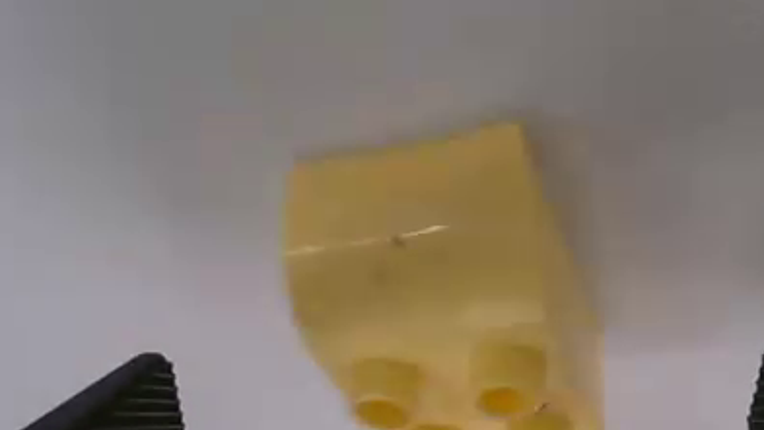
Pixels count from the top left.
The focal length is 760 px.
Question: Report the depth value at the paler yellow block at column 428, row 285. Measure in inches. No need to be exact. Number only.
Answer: 3

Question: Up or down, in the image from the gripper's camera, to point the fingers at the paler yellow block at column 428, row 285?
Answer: up

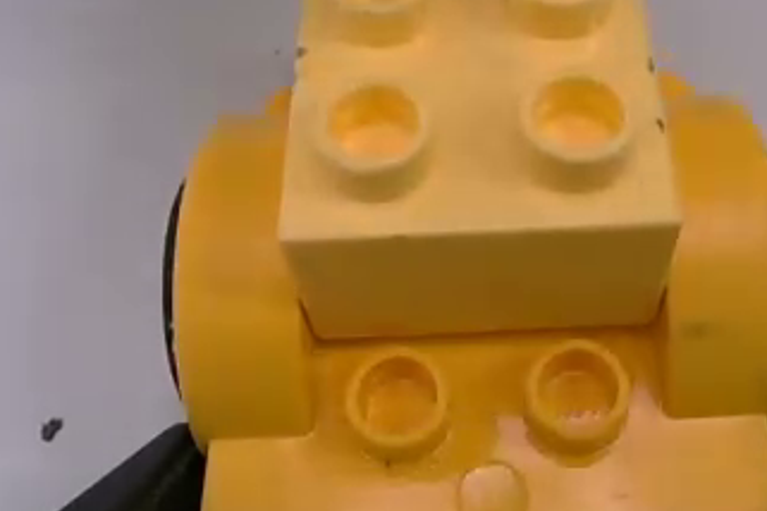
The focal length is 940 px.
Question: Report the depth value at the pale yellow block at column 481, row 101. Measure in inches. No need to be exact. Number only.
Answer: 3

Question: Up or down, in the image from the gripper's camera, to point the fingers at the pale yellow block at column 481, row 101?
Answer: up

